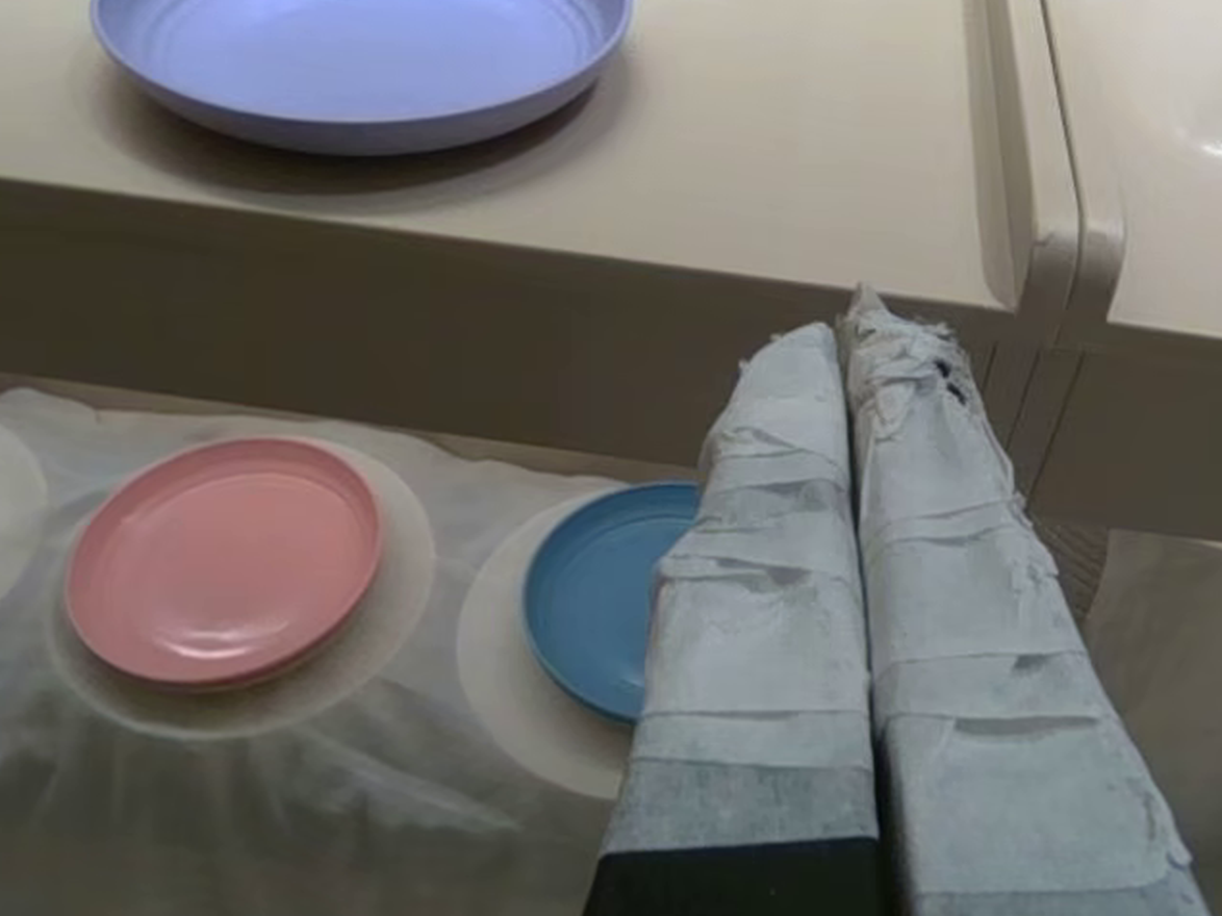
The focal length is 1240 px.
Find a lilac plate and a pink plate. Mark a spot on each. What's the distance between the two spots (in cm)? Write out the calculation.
Lilac plate: at (374, 25), depth ~ 50.1 cm
Pink plate: at (228, 545), depth ~ 83.0 cm
Offset across the image ~ 31.2 cm
Depth offset = 83.0 - 50.1 = 32.9 cm
Distance = sqrt(offset across the image**2 + depth offset**2) = sqrt(31.2**2 + 32.9**2) = 45.3 cm
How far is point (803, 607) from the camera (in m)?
0.097
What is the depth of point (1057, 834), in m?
0.078
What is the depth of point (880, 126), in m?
0.489
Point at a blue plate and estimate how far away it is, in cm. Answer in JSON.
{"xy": [587, 584], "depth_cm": 82.8}
